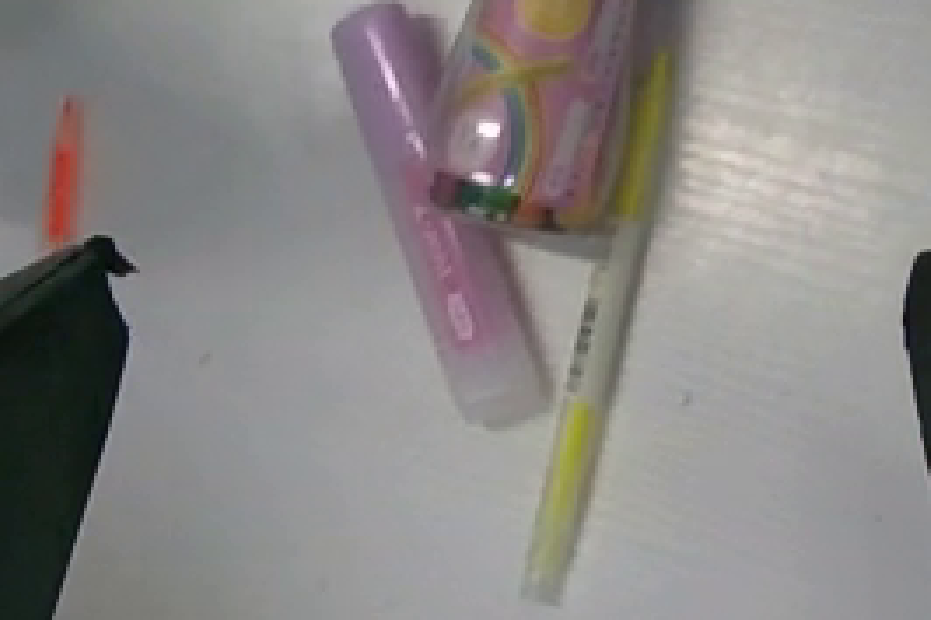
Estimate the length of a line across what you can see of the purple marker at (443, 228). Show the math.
Real span ≈ 12.0 cm
Edges: (369, 5), (509, 427)
Apparent span = √((509 − 369)² + (427 − 5)²) = 445 px
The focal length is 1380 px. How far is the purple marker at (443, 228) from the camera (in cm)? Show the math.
Depth = focal length × real span ÷ apparent span = 1380 × 12.0 ÷ 445 = 37.2 cm
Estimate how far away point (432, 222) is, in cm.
36.4
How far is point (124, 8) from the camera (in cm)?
43.0
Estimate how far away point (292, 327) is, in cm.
39.2
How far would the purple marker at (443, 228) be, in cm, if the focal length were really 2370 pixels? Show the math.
Depth = focal length × real span ÷ apparent span = 2370 × 12.0 ÷ 445 = 63.9 cm
